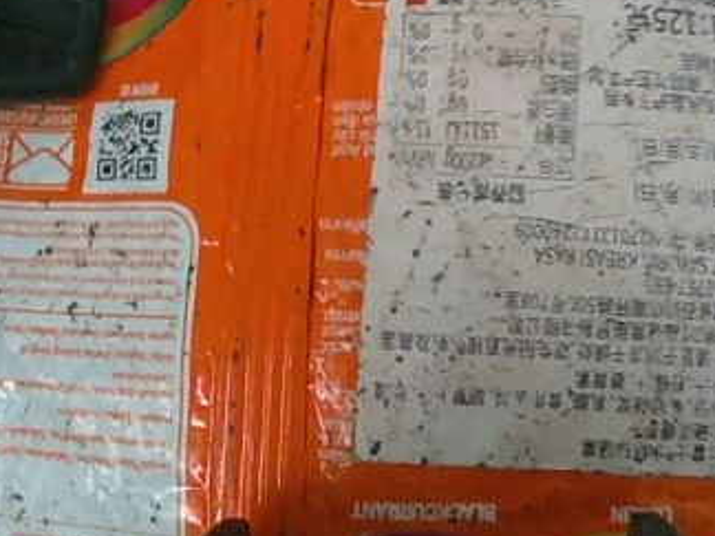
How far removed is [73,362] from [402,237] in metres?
0.04

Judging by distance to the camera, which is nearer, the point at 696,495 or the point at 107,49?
the point at 696,495

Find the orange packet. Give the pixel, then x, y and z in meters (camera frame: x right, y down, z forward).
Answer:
(546, 228), at (0.021, -0.004, 0.097)

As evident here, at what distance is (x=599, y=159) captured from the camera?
9.6cm

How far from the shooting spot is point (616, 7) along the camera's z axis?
98 mm

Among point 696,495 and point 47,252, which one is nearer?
point 696,495

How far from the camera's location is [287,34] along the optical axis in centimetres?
10.7

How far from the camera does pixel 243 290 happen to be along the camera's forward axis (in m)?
0.10

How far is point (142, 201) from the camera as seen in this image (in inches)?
4.34

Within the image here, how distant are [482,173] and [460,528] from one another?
0.131ft

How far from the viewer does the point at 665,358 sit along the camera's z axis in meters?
0.09

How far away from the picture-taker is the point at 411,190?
0.328ft

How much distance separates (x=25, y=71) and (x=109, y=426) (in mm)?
45

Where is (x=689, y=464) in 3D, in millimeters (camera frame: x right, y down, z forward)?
(36, 21, 92)

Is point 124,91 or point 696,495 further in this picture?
point 124,91

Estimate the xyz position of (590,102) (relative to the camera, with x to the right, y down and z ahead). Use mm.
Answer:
(27, -19, 97)

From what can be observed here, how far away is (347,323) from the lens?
10.0 cm

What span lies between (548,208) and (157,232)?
0.05 m
